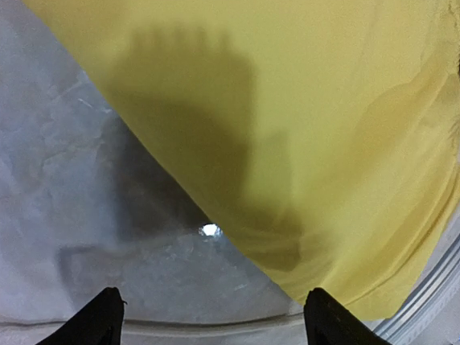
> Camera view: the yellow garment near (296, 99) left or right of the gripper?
Right
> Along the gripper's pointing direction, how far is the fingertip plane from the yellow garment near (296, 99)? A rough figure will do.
0.05 m
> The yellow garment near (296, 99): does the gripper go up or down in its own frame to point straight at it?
Up
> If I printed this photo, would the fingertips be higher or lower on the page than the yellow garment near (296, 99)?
Lower
